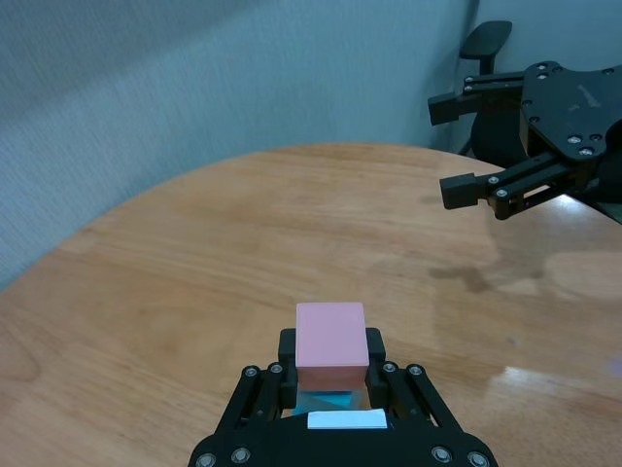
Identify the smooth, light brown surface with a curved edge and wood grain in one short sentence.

It is a wooden tabletop.

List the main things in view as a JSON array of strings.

["pink block", "wooden table", "two black robotic grippers", "dark chair", "light blue wall"]

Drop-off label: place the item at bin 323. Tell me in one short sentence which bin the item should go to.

The item should go to bin 323.

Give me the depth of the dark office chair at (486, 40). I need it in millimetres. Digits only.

961

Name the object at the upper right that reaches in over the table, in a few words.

A black robotic gripper

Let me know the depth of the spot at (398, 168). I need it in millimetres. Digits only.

394

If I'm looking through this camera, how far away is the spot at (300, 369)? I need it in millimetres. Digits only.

156

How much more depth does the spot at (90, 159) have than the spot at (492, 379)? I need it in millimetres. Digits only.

156

